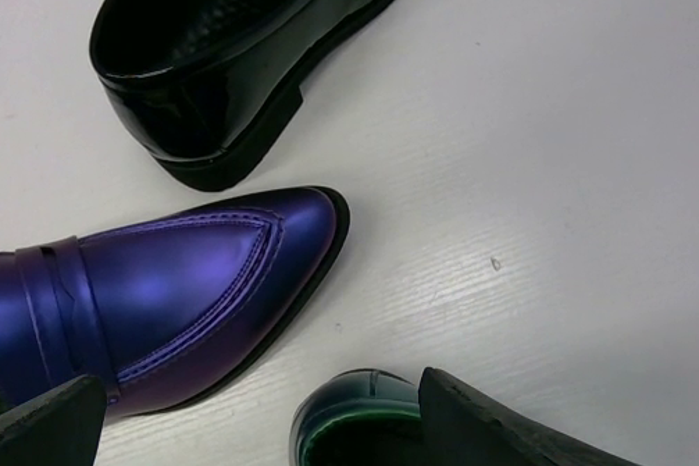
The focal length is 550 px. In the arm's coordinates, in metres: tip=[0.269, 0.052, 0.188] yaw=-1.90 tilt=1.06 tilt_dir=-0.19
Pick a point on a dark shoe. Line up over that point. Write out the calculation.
Dark shoe: pixel (203, 59)
Where the gripper would land: (313, 392)
Offset right in the image ≈ -0.041 m
Offset up in the image ≈ 0.145 m
Image right, in the arm's axes = (cos(yaw), sin(yaw)) = (cos(-1.90), sin(-1.90)) = (-0.323, -0.946)
Image up, in the arm's axes = (-sin(yaw), cos(yaw)) = (0.946, -0.323)
Move = offset right × image right + offset up × image up = -0.041 × (-0.323, -0.946) + 0.145 × (0.946, -0.323) = (0.150, -0.008) m
New position = tip + move = (0.269, 0.052) + (0.150, -0.008) = (0.419, 0.044) m
Distance to move = √(0.150² + (-0.008)²) = 0.150 m
Lined up before the move (within 0.02 m)? 0.150 ≥ 0.02, so no
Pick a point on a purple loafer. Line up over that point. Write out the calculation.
Purple loafer: pixel (163, 306)
Where the gripper would land: (313, 392)
Offset right in the image ≈ -0.077 m
Offset up in the image ≈ 0.043 m
Image right, in the arm's axes = (cos(yaw), sin(yaw)) = (cos(-1.90), sin(-1.90)) = (-0.323, -0.946)
Image up, in the arm's axes = (-sin(yaw), cos(yaw)) = (0.946, -0.323)
Move = offset right × image right + offset up × image up = -0.077 × (-0.323, -0.946) + 0.043 × (0.946, -0.323) = (0.066, 0.059) m
New position = tip + move = (0.269, 0.052) + (0.066, 0.059) = (0.335, 0.111) m
Distance to move = √(0.066² + 0.059²) = 0.089 m
Lined up before the move (within 0.02 m)? 0.089 ≥ 0.02, so no
